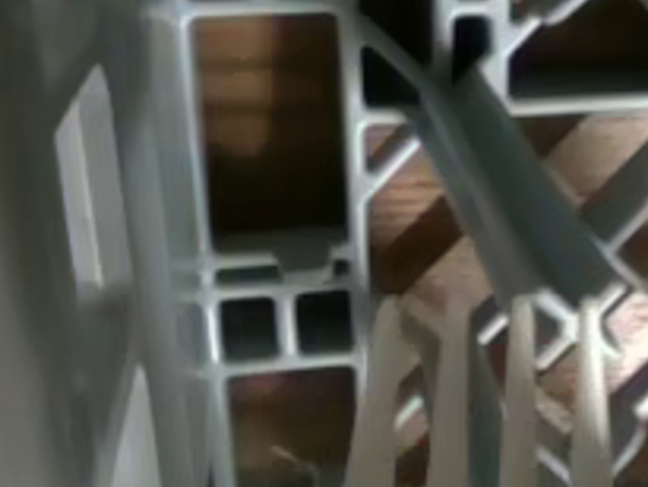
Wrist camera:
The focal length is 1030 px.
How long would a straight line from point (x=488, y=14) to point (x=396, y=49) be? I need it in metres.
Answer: 0.016 m.
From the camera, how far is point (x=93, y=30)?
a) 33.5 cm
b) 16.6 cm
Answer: b
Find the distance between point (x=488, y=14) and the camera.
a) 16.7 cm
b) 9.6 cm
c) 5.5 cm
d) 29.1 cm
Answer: a
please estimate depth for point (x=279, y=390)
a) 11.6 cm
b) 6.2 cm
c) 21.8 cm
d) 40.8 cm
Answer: c
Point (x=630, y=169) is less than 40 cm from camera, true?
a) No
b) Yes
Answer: b
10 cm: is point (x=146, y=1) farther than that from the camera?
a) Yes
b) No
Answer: a
